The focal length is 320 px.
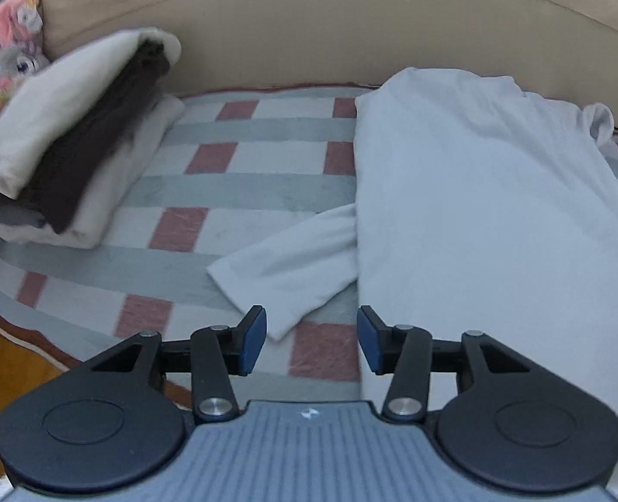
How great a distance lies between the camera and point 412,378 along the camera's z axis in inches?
2.95

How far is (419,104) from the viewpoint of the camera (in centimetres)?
46.8

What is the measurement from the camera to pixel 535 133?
0.418 meters

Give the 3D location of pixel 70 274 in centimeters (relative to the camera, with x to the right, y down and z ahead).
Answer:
(-34.1, 3.2, 36.6)

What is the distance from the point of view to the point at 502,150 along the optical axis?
0.421 meters

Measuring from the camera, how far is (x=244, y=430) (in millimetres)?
57

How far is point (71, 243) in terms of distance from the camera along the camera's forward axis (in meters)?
0.358

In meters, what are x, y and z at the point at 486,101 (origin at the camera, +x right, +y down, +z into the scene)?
(0.305, -0.258, 0.449)

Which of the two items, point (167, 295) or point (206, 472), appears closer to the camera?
point (206, 472)

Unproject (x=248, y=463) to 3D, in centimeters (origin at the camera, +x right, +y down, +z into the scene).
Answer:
(-1.1, 3.8, 4.8)

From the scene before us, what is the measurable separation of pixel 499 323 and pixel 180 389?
32.6cm

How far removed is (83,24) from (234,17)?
0.394 metres

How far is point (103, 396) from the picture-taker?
0.059 metres

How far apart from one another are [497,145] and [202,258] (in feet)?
1.529

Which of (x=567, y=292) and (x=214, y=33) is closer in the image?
(x=567, y=292)

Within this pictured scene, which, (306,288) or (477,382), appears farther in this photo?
(306,288)

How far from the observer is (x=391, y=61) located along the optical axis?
49.8 centimetres

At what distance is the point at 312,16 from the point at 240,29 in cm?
13.8

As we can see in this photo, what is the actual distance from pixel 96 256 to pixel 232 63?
44.4 cm

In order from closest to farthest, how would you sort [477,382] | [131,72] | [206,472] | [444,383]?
[206,472] < [477,382] < [444,383] < [131,72]

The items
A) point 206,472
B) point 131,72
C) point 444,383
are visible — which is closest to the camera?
point 206,472

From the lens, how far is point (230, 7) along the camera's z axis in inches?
17.71

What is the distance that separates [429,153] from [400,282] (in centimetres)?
21.0
